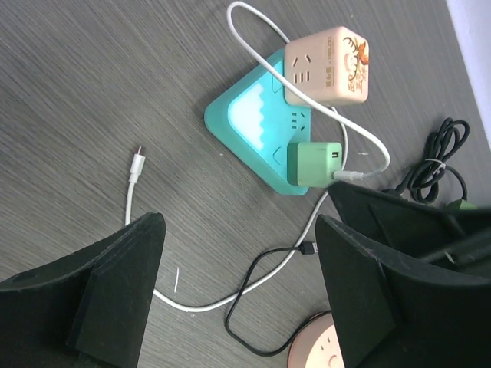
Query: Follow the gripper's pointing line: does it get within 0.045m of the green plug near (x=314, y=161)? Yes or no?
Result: No.
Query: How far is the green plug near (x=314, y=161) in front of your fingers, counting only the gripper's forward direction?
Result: 104mm.
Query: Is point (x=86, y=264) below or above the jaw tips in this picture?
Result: Below.
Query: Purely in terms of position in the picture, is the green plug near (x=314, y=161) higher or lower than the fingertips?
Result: Higher.
